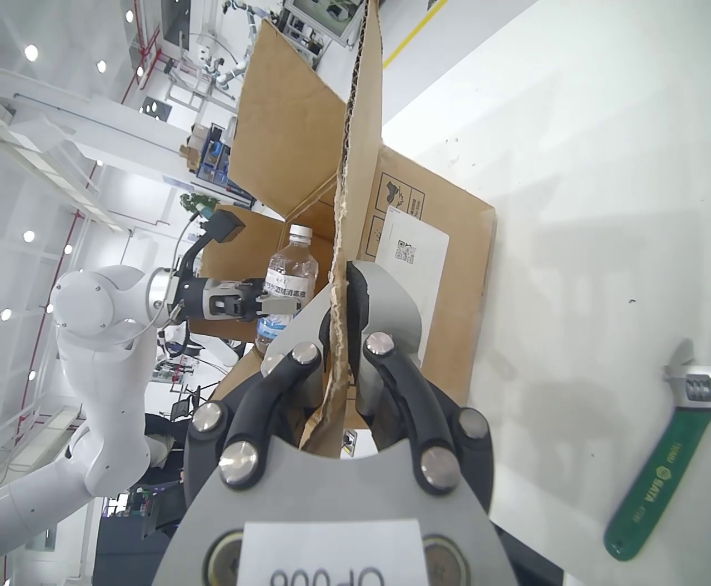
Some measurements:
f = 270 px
> What's the range from the camera to the spot at pixel 582,331 (centimetres)?
20 centimetres
> How much more distant from the viewpoint is the spot at pixel 63,239 than the spot at pixel 213,237 (centimetres)?
491 centimetres
> For this image, determine the depth of the spot at pixel 186,12. Answer in centimetres.
489 centimetres
> From the camera's point of view, is the spot at pixel 355,11 more than 100 centimetres away?
Yes
> Say which is nearer to the lens: the spot at pixel 476,162 or the spot at pixel 433,309.
The spot at pixel 433,309
> Q: distance between the spot at pixel 355,11 and the spot at pixel 186,12 (centimetres)?
460 centimetres
